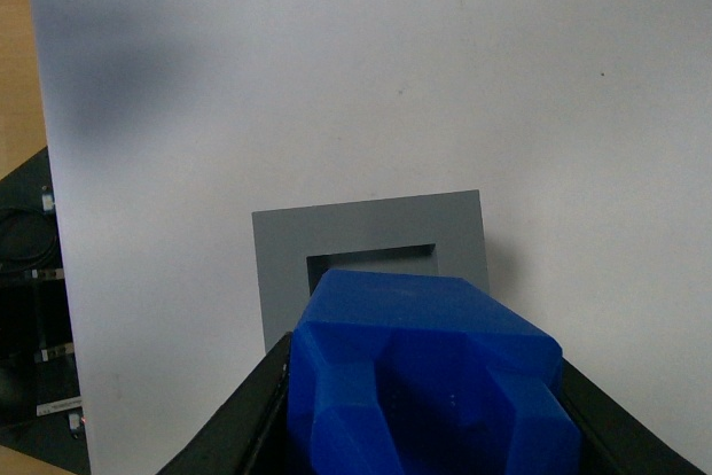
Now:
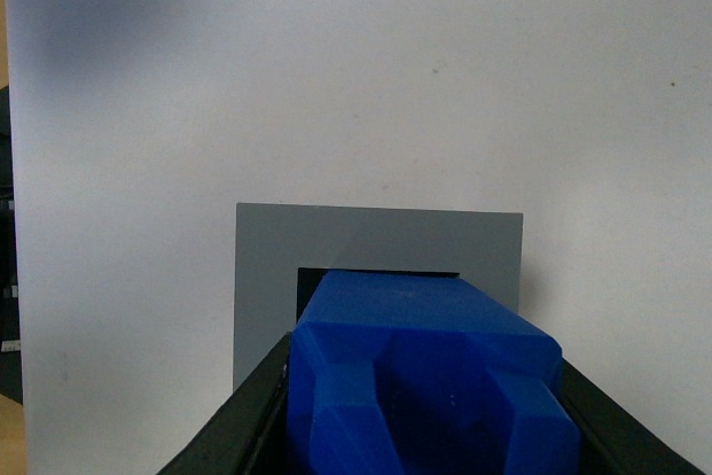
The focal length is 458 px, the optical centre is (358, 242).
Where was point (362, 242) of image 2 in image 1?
[355, 230]
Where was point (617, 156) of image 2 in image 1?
[566, 140]
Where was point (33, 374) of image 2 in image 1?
[93, 396]
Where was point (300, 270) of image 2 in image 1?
[309, 259]
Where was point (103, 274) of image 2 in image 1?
[143, 302]
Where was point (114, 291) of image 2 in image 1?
[153, 315]
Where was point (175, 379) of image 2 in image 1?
[215, 384]
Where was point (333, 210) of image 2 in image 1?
[328, 208]
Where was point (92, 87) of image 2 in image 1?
[117, 146]
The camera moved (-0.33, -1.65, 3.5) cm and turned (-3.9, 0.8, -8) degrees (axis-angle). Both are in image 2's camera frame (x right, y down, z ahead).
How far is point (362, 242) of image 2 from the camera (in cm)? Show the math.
In image 1: (355, 230)
Lens distortion: small
Without the rotation = (355, 230) rotated by (3.9, -0.8, 8) degrees = (352, 198)
Shift in y = 198 − 242 = -44 px
Pixels from centre = 198 − 242 = -44 px
Depth = (focal length × move down − pixels from centre × move ahead) / shift = (458 × (-1.65) − (-44) × 3.5) / (-44) = (-755.7 − (-154)) / (-44) = -601.7 / (-44) = 13.7 cm
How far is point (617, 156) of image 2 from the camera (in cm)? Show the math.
In image 1: (566, 140)
Lens distortion: small
Without the rotation = (566, 140) rotated by (3.9, -0.8, 8) degrees = (576, 138)
Shift in x = 576 − 617 = -41 px
Pixels from centre = 576 − 358 = 218 px
Depth = (focal length × move right − pixels from centre × move ahead) / shift = (458 × (-0.33) − 218 × 3.5) / (-41) = (-151.14 − 763) / (-41) = -914.14 / (-41) = 22.3 cm
